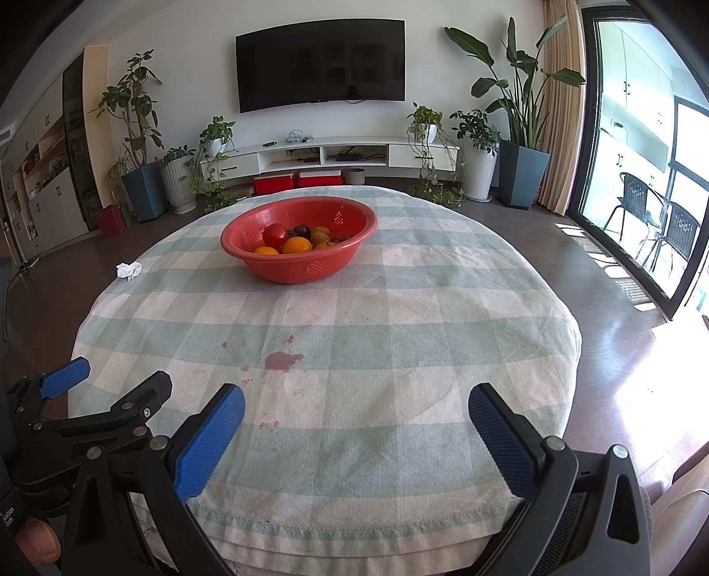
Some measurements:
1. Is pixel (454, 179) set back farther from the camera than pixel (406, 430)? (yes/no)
Yes
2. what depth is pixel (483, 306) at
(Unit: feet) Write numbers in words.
One foot
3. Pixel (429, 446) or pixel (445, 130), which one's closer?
Pixel (429, 446)
